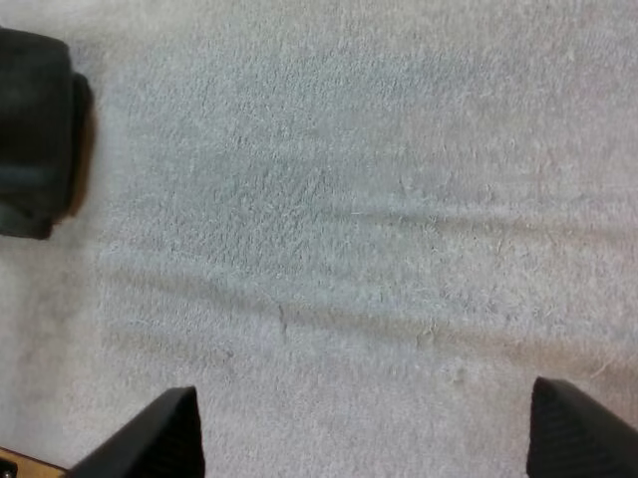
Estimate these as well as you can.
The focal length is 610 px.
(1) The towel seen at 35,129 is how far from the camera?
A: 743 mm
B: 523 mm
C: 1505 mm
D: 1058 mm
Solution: B
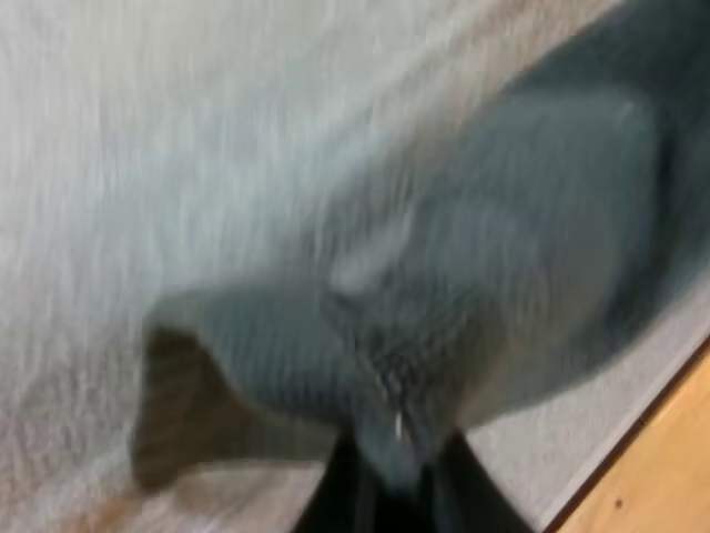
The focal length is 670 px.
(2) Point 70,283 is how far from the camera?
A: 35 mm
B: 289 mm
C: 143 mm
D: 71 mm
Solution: B
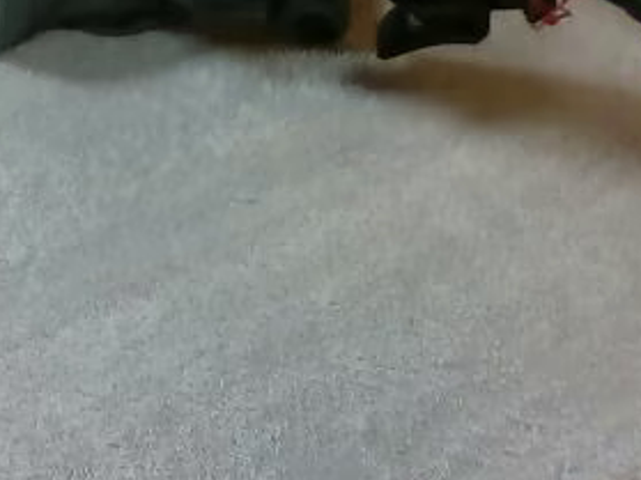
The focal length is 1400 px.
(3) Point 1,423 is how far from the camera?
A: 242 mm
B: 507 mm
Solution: B
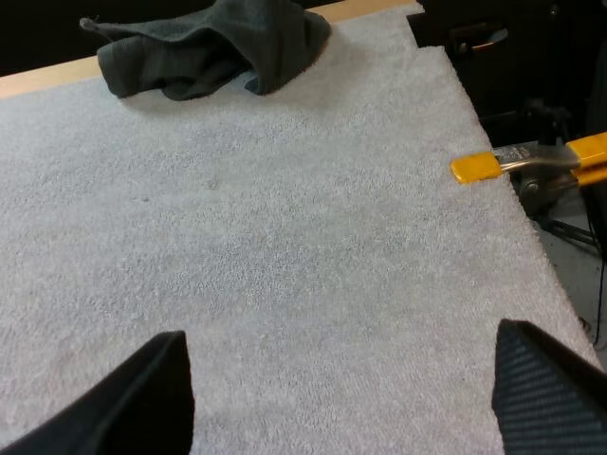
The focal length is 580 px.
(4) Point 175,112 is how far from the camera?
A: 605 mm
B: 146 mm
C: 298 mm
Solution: A
